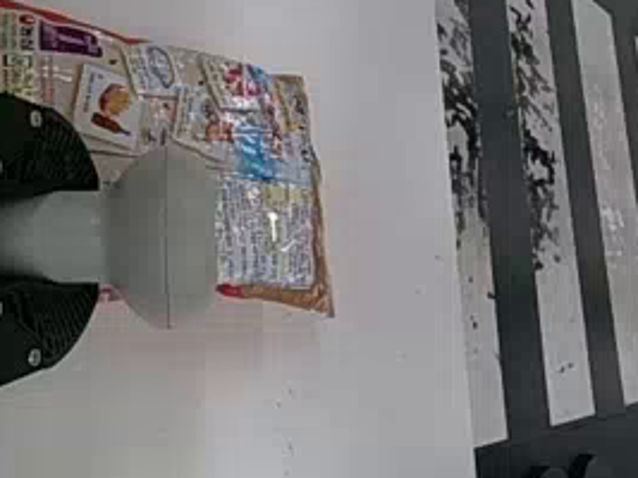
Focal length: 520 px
distant one of the spot at (385, 32), the spot at (534, 393) = spot at (534, 393)
distant one of the spot at (91, 455), the spot at (500, 390) = spot at (500, 390)
distant one of the spot at (51, 72), the spot at (510, 149) = spot at (510, 149)
range the spot at (510, 149) to the spot at (500, 390) (m) = 0.98
